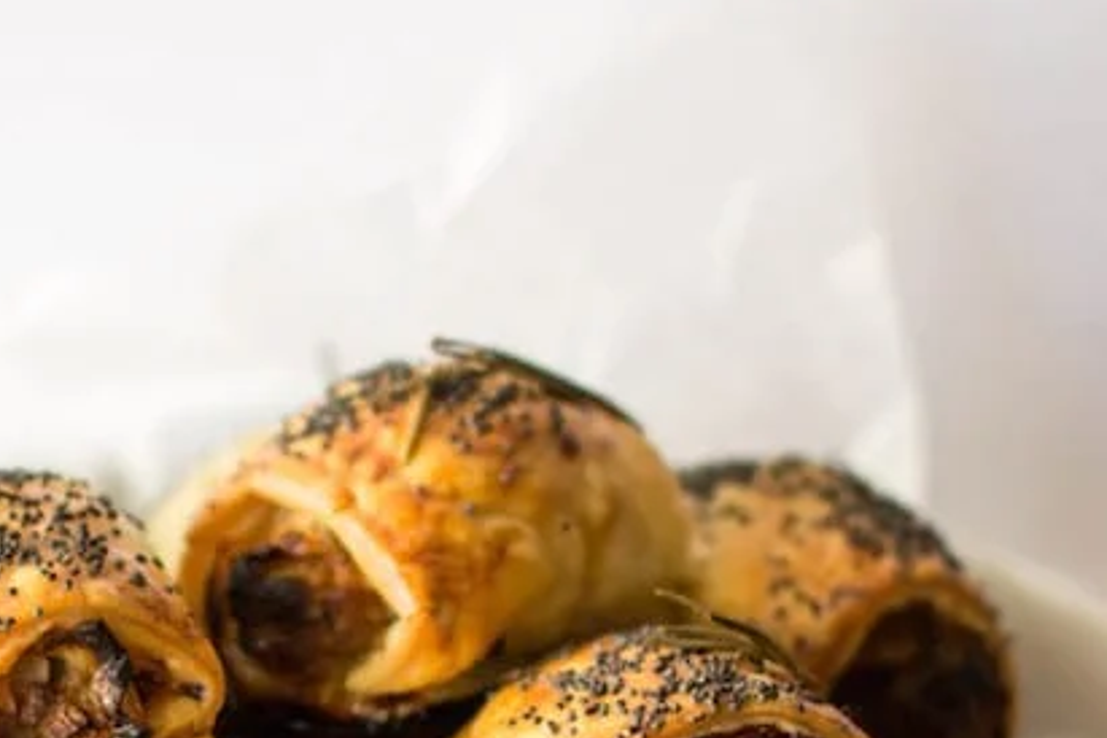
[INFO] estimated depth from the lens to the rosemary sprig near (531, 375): 0.483m
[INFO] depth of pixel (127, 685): 0.434m
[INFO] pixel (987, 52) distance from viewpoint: 0.628m
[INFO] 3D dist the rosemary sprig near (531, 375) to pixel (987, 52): 0.172m
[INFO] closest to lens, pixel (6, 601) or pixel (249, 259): pixel (6, 601)
